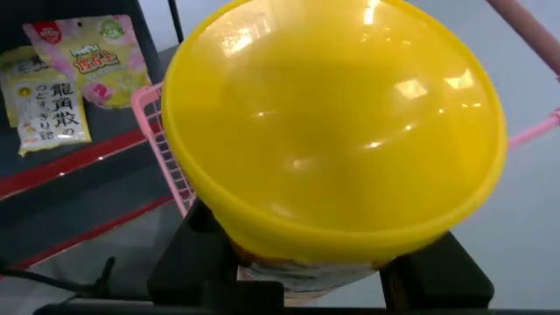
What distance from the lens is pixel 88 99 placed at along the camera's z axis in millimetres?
640

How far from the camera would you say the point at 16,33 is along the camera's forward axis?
2.101ft

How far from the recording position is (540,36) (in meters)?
0.402

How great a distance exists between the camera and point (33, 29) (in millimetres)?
499

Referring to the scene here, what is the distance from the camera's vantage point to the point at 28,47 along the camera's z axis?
2.183ft

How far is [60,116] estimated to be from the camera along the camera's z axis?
62.2 centimetres

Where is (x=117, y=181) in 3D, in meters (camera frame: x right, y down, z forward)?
(-0.568, 0.077, 1.002)

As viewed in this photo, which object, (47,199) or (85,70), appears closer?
(85,70)

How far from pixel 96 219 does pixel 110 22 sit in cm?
69.7

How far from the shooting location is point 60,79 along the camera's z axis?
2.143 ft

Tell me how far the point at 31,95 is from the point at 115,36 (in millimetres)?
263

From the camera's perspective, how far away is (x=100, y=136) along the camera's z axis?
64.5 centimetres

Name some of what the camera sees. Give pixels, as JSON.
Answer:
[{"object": "yellow lid", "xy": [332, 131]}]

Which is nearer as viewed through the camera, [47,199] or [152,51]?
[152,51]

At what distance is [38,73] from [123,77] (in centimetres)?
21.6

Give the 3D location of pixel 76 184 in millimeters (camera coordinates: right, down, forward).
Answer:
(-694, 84, 975)

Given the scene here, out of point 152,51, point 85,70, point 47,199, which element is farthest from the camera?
point 47,199

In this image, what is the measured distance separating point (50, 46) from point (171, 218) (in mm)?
702
